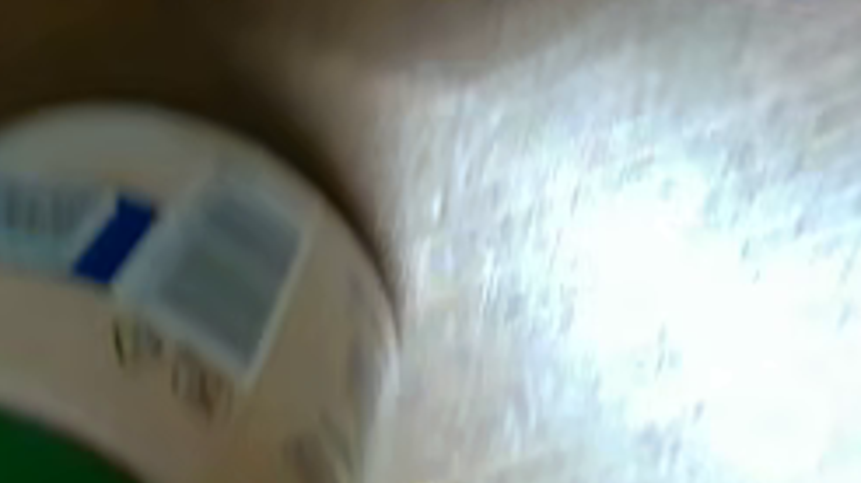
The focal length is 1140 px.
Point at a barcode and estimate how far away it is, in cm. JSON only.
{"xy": [208, 288], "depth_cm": 10.8}
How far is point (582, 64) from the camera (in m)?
0.132
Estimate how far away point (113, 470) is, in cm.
8.6
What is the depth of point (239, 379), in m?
0.102
